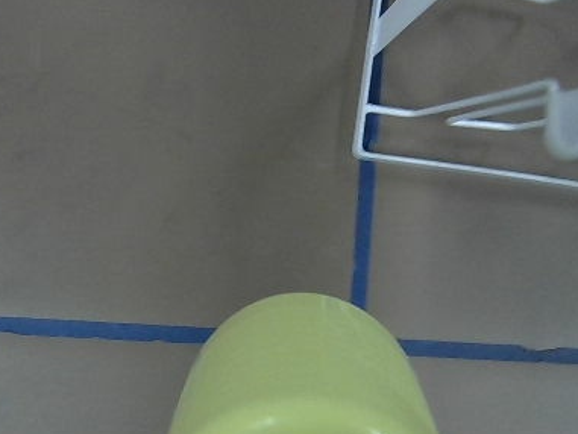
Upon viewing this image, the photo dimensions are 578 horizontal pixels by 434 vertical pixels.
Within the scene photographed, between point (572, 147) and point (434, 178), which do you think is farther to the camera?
point (434, 178)

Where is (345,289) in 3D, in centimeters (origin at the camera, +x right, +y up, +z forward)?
(3.3, -4.3, 41.6)

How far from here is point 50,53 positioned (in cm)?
39.6

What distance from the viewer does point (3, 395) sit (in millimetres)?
388

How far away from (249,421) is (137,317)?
286 millimetres

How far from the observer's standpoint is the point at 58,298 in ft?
1.292

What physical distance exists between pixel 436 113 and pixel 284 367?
0.307m

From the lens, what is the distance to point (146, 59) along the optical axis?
0.403 metres

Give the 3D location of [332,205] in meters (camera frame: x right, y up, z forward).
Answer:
(0.026, 0.006, 0.416)

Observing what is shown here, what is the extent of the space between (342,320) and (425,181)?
261 millimetres

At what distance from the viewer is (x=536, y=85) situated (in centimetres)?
42.8

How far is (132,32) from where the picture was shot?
1.321 feet

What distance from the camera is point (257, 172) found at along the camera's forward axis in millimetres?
410

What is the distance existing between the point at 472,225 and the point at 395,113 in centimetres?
8.1

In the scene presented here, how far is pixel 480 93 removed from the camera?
1.405 feet

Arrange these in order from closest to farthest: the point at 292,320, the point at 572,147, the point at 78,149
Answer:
the point at 292,320
the point at 572,147
the point at 78,149

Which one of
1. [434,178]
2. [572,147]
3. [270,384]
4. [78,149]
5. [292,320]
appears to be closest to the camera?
[270,384]

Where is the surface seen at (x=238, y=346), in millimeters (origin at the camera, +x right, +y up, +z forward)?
(-12, -31, 165)

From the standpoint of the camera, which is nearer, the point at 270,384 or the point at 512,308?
the point at 270,384

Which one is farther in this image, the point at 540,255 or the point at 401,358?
the point at 540,255

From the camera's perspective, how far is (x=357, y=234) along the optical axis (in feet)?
1.370

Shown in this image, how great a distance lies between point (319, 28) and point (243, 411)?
0.324 m

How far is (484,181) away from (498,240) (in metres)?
0.036
